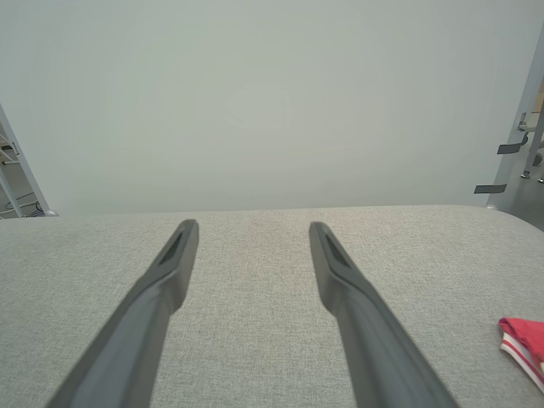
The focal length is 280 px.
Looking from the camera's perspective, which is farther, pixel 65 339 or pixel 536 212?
pixel 536 212

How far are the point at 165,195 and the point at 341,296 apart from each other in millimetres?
706

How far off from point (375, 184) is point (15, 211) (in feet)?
5.465

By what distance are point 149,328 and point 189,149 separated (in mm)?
630

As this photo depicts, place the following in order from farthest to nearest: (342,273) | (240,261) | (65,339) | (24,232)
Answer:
1. (24,232)
2. (240,261)
3. (65,339)
4. (342,273)

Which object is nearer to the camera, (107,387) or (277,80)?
(107,387)

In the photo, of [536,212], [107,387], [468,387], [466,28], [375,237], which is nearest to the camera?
[107,387]

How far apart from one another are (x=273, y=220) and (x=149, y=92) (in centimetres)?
41.8

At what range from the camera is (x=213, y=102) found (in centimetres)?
59.4

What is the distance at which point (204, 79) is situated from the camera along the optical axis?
572 millimetres

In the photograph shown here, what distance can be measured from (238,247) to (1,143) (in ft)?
10.186

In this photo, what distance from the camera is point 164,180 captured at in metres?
0.693

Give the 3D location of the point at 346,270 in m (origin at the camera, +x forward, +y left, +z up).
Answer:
(0.084, -0.021, -0.019)

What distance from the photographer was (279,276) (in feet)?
1.007

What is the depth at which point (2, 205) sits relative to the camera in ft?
4.731

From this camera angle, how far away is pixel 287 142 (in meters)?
0.631

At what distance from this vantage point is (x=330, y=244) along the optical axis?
9.5cm

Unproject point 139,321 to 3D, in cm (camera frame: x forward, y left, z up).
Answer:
(6.4, 3.2, -2.9)

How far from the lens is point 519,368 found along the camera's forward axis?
0.712 ft

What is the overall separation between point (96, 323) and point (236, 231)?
0.659ft

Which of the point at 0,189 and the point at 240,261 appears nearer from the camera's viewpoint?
the point at 240,261

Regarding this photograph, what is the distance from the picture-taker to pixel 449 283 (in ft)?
0.977

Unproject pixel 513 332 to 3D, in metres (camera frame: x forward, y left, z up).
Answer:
(0.235, -0.194, -0.103)
